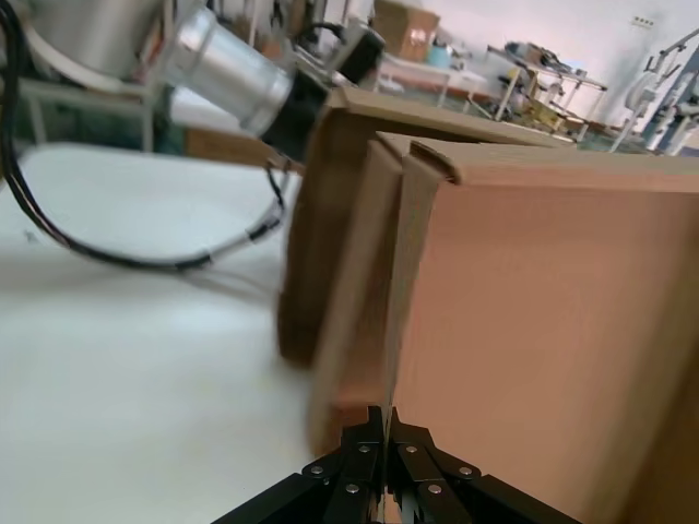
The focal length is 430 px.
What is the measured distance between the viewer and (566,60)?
189.00 inches

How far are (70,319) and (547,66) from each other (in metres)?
4.509

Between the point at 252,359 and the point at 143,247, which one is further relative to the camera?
the point at 143,247

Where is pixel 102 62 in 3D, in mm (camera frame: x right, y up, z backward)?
(-182, 147, -308)

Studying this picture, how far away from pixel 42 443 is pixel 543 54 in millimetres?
4567

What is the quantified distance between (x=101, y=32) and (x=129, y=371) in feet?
0.807

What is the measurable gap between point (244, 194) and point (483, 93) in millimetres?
4840

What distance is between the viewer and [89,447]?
268mm

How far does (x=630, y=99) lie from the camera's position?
13.201 ft

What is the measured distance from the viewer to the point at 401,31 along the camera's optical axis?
244.5 centimetres

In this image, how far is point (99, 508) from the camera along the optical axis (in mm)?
241

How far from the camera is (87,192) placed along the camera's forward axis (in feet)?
1.622

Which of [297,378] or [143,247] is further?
[143,247]

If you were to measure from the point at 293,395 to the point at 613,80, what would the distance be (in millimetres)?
6110

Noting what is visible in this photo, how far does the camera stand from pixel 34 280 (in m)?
0.365

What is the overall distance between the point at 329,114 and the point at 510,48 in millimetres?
4440

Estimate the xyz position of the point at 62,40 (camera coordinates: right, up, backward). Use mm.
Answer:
(-200, 155, -293)

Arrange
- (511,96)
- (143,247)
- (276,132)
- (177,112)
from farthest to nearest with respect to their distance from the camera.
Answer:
(511,96) > (177,112) > (143,247) > (276,132)

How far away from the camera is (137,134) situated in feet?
6.810

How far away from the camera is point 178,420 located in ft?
0.988

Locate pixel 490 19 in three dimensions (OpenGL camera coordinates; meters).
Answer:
(1.441, 2.546, -4.391)

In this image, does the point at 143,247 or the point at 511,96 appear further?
the point at 511,96

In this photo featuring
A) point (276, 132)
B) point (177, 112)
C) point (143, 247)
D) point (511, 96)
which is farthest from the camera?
point (511, 96)
